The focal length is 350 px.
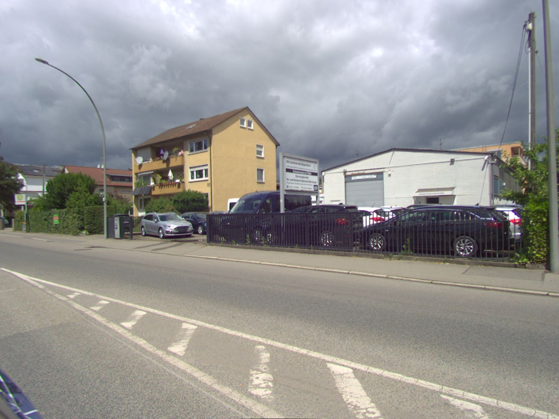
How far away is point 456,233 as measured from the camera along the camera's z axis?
9.28 meters

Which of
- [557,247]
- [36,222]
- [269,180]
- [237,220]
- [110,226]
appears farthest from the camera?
[269,180]

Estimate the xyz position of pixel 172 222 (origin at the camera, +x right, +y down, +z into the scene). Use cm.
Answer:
(-619, 76, 2012)

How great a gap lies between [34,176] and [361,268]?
8644cm

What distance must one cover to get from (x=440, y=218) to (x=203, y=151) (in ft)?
93.4

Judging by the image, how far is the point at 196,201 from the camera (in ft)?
104

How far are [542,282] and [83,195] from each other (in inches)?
1048

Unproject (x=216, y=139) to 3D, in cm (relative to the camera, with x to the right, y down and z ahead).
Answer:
(-615, -664, 3399)

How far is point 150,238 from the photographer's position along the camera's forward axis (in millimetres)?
21185

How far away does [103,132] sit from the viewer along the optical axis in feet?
71.0

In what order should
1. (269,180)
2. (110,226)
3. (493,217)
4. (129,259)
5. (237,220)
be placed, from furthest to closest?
(269,180) > (110,226) > (237,220) > (129,259) > (493,217)

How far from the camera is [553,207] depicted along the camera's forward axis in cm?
786

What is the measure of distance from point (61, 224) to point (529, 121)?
1151 inches

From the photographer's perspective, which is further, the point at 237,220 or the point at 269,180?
the point at 269,180

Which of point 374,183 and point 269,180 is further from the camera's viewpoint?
point 269,180

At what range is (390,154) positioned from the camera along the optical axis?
3147 cm

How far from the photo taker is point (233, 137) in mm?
35786

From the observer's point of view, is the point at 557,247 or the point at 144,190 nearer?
the point at 557,247

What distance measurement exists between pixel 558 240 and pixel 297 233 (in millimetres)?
7165

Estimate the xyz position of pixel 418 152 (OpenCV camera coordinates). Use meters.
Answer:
(11.98, -4.77, 29.97)

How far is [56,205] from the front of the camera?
91.6 feet

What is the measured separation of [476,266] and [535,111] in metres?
4.47

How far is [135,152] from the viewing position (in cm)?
4218
